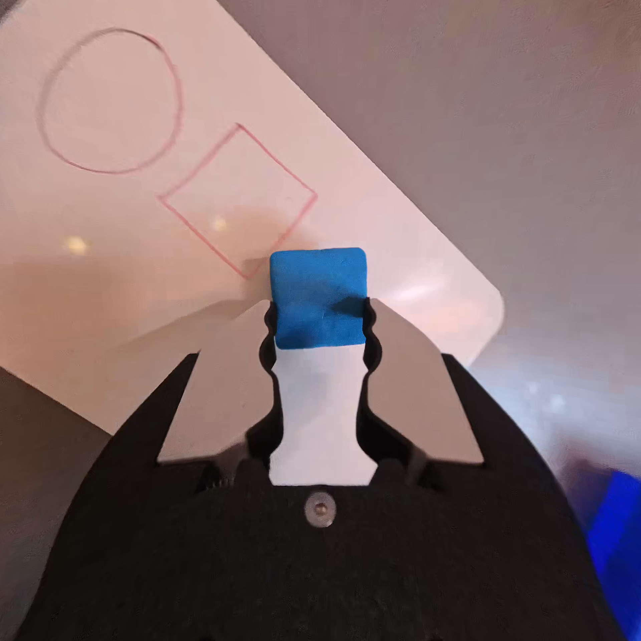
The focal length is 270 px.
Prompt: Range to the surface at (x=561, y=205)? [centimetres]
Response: 19.5

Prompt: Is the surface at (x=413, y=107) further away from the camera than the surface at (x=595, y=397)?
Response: no

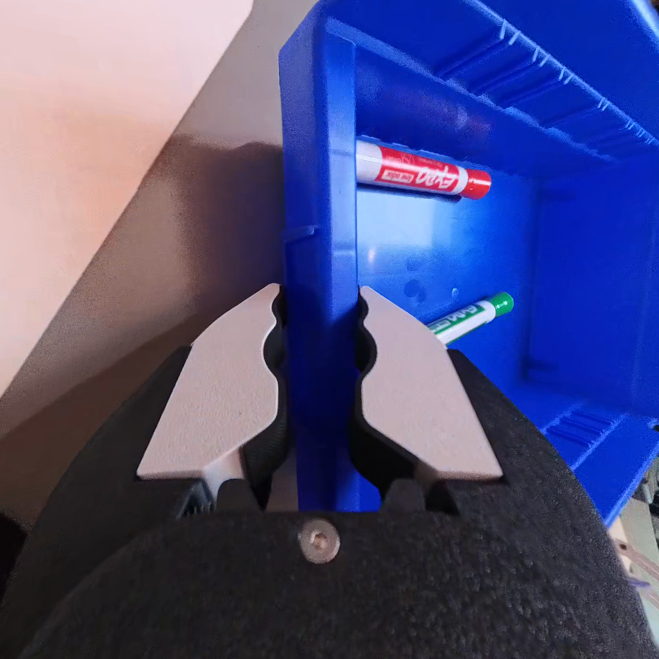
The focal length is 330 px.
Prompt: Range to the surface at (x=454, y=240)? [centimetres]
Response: 22.5

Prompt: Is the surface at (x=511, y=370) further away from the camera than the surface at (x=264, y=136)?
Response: yes

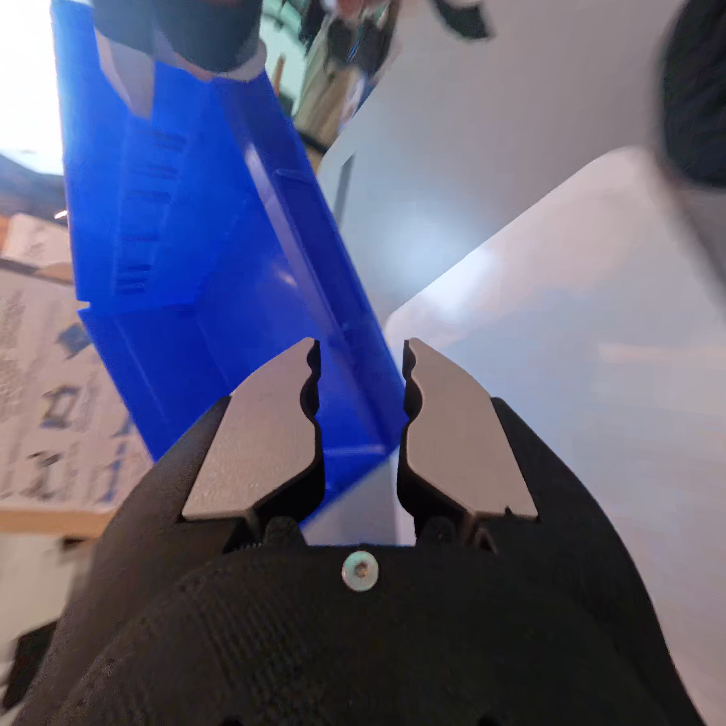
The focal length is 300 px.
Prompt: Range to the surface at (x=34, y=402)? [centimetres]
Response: 38.1

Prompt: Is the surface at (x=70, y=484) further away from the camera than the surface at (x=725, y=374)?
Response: yes

